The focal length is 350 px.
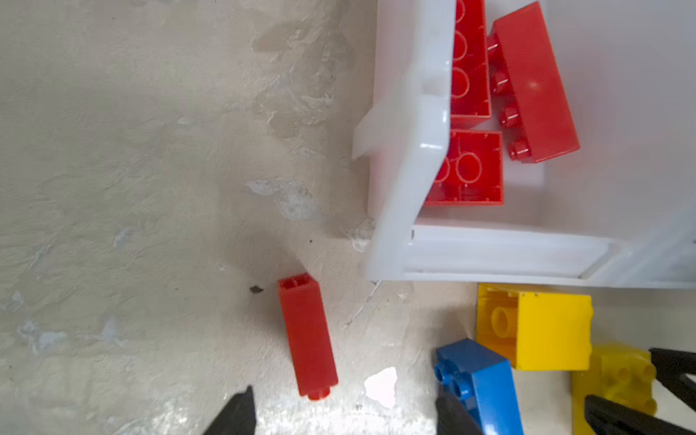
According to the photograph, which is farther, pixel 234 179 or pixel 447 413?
pixel 234 179

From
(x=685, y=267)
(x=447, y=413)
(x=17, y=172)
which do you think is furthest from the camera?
(x=685, y=267)

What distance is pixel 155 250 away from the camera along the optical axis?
5.99 inches

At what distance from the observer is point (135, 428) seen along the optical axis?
0.484ft

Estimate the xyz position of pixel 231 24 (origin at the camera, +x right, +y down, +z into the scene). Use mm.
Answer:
(-54, -83, 163)

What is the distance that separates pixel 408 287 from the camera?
0.582 feet

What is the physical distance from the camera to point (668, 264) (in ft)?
0.507

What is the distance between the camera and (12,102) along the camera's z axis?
0.143m

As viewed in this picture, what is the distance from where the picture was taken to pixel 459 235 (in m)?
0.136

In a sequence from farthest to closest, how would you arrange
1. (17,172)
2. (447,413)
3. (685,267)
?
(685,267), (17,172), (447,413)

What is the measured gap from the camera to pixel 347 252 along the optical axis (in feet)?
0.560

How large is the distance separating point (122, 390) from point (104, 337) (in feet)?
0.072

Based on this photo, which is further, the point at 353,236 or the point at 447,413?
the point at 353,236

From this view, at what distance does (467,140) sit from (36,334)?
19.5 cm

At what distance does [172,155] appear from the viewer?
0.510 ft

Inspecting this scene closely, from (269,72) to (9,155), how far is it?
0.110m

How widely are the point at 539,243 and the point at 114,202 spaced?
0.177 meters

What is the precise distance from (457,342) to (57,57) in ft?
0.716

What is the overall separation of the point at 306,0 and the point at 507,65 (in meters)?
0.100

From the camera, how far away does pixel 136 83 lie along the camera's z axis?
6.04 inches

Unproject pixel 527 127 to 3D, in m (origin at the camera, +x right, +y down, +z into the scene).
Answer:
(0.082, -0.038, 0.162)

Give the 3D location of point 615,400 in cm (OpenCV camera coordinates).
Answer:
(13.4, 8.6, 17.8)
